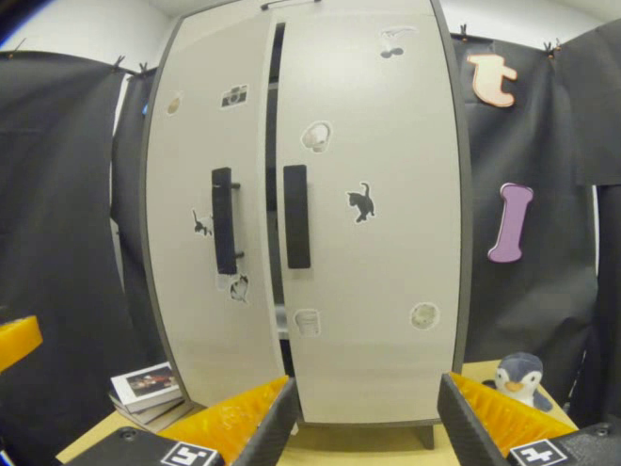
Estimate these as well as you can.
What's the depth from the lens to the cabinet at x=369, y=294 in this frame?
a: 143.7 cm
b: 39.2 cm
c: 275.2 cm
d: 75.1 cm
b
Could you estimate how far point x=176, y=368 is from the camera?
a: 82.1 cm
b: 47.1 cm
b
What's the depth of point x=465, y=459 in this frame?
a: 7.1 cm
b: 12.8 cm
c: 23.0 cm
a
